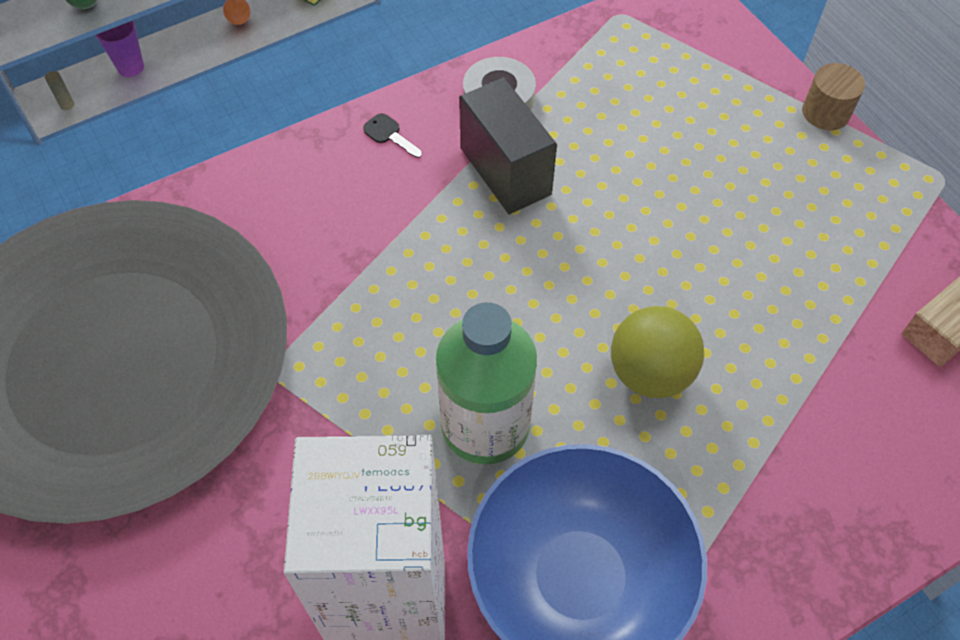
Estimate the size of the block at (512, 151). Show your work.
Real size ~ 10.5 cm
Edge pixels: (469, 92), (546, 197)
Apparent size = sqrt((546 - 469)**2 + (197 - 92)**2) = 130 px
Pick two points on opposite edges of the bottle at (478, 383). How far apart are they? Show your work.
Real size ~ 6.1 cm
Edge pixels: (437, 383), (534, 383)
Apparent size = 534 - 437 = 97 px
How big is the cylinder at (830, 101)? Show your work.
Real size ~ 5.6 cm
Edge pixels: (819, 127), (847, 65)
Apparent size = sqrt((847 - 819)**2 + (127 - 65)**2) = 68 px
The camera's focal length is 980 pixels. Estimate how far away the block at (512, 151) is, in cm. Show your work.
Depth = focal length * real size / apparent size = 980 * 10.5 / 130 = 79.2 cm
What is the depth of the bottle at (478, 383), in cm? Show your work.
Depth = focal length * real size / apparent size = 980 * 6.1 / 97 = 61.6 cm
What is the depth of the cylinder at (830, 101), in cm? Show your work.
Depth = focal length * real size / apparent size = 980 * 5.6 / 68 = 80.7 cm
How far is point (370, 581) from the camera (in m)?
0.463
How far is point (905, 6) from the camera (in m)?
1.079
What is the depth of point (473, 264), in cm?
78.3
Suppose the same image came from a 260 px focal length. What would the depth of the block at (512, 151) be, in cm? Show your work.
Depth = focal length * real size / apparent size = 260 * 10.5 / 130 = 21.0 cm
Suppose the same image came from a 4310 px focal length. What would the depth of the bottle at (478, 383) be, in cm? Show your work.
Depth = focal length * real size / apparent size = 4310 * 6.1 / 97 = 271.0 cm
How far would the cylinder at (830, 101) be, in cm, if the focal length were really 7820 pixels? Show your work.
Depth = focal length * real size / apparent size = 7820 * 5.6 / 68 = 644.0 cm
